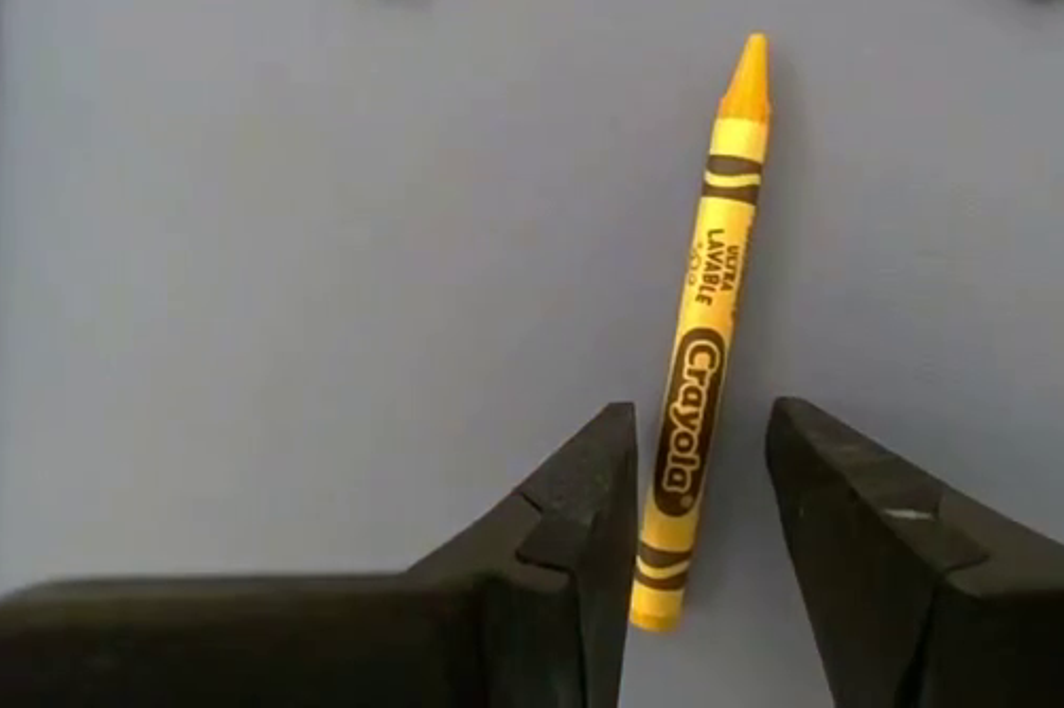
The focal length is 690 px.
> How long is it, the yellow crayon?
9.2 cm
